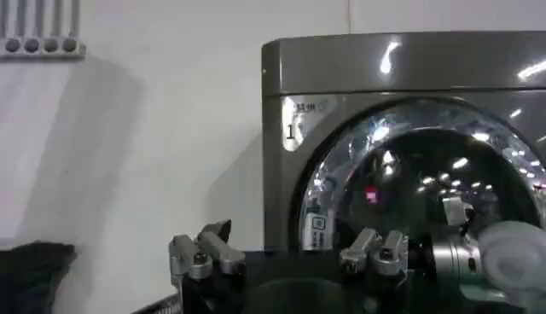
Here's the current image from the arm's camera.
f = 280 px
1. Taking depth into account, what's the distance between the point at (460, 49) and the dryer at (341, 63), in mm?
102 mm
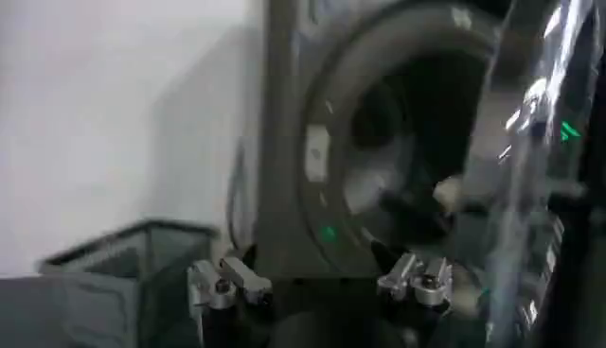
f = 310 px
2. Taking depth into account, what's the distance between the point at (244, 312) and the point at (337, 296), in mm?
40 mm
